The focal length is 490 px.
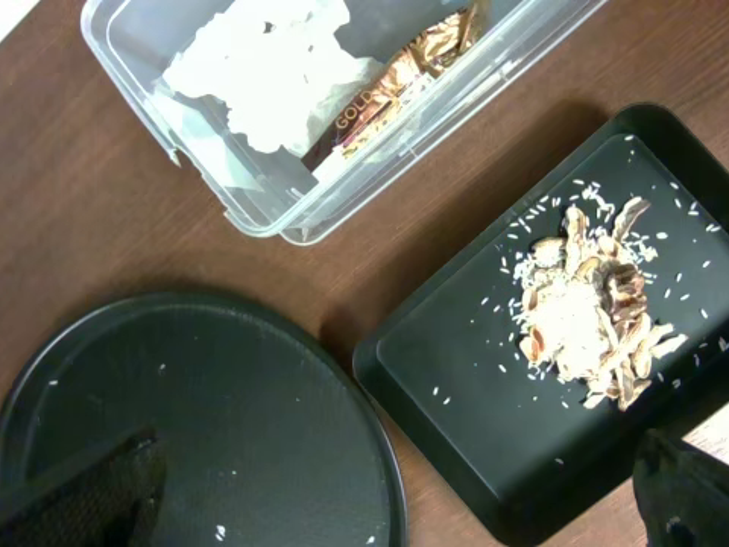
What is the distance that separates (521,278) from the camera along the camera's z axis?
35.6 cm

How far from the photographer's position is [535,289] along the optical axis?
35.2cm

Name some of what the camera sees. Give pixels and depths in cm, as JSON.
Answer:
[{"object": "gold-brown wrapper", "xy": [409, 78], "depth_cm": 33.7}]

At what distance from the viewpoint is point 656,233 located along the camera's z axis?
334mm

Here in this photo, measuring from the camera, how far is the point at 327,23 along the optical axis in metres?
0.347

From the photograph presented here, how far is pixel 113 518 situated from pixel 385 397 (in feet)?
0.964

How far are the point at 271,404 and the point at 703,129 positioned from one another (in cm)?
38.3

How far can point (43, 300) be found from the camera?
17.69 inches

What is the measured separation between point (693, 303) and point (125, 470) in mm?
367

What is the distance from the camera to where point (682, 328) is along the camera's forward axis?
33.3 cm

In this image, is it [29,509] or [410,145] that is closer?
[29,509]

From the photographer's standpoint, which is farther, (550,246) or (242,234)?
(242,234)

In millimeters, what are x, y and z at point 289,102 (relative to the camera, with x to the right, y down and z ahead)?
(-53, -122, 356)

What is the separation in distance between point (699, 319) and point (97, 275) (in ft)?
1.565

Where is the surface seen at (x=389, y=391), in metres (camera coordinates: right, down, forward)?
(0.020, 0.089, 0.373)

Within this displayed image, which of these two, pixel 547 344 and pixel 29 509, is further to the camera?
pixel 547 344

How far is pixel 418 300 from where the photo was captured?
1.215ft

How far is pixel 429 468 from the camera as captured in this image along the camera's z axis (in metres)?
0.381
